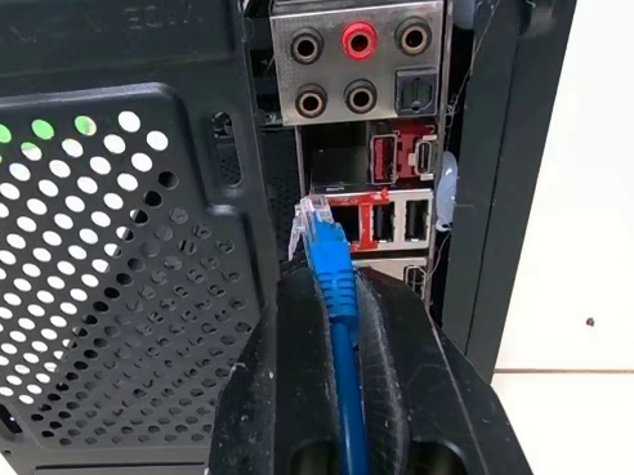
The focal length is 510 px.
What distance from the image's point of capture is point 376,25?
10.9 cm

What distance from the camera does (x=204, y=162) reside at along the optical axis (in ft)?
0.41

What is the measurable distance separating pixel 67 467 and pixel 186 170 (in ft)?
0.51

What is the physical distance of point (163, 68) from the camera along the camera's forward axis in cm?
10.9

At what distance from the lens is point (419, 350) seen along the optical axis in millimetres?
69

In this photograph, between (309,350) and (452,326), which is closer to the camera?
(309,350)

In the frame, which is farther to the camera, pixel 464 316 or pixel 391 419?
pixel 464 316

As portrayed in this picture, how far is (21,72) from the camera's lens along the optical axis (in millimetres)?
106

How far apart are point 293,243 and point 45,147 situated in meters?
0.07

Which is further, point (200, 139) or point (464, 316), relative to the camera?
point (464, 316)

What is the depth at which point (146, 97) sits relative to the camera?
0.367ft

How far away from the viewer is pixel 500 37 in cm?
11.0

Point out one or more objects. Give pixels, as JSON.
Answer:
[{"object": "blue ethernet cable", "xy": [330, 268]}]

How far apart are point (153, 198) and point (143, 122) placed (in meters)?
0.02

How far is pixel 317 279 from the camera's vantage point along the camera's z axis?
0.293 feet

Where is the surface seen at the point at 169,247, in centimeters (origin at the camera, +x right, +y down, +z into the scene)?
(-4.1, 0.3, 13.8)

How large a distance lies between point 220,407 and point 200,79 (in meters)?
0.07

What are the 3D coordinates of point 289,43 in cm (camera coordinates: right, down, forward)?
(-0.6, -4.2, 10.9)
